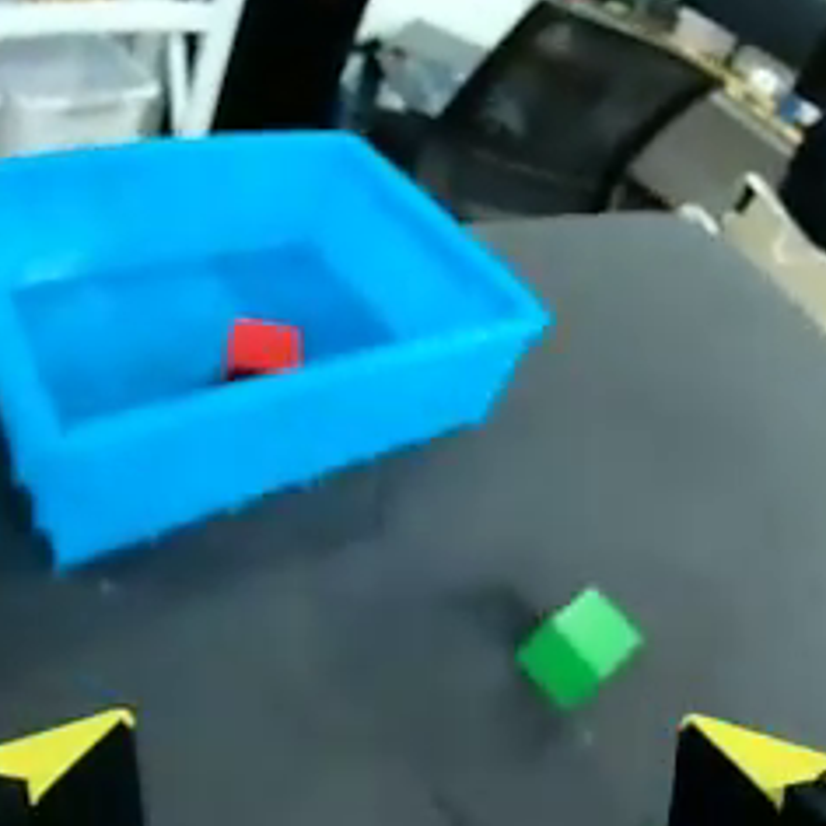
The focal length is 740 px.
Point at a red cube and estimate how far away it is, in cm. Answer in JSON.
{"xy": [260, 348], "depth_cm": 30.1}
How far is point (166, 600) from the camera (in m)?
0.246
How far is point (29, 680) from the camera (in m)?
0.207
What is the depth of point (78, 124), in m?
1.219
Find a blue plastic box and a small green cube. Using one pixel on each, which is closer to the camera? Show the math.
Blue plastic box: at (106, 264), depth ≈ 33.8 cm
Small green cube: at (589, 638), depth ≈ 26.5 cm
Comparison: 26.5 < 33.8
Answer: small green cube
